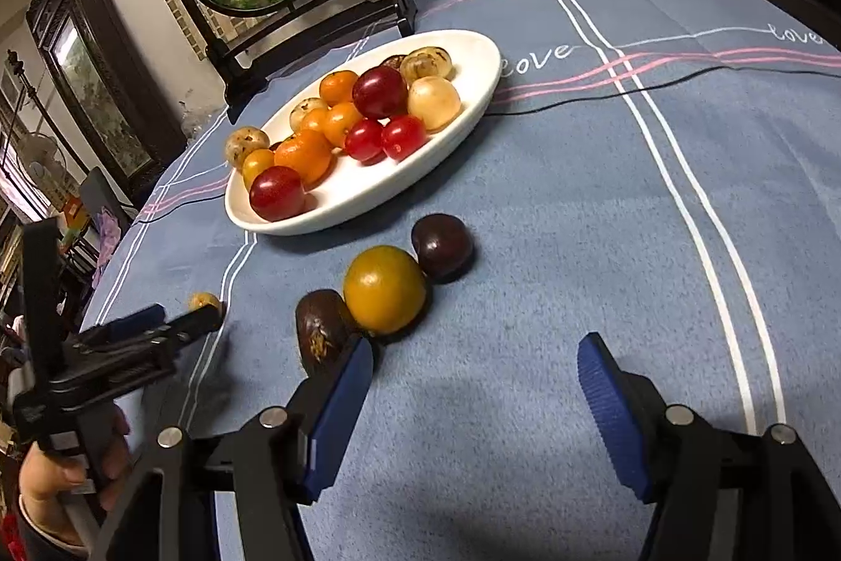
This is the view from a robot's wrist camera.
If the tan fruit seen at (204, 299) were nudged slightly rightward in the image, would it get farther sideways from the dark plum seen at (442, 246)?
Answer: no
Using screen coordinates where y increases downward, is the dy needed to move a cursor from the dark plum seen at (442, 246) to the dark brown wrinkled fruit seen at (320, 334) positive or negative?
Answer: positive
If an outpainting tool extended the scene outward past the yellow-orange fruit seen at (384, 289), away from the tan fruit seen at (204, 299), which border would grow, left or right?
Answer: right
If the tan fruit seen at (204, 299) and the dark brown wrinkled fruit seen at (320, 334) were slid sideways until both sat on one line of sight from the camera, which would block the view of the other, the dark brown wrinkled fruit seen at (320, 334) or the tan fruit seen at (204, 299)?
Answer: the dark brown wrinkled fruit
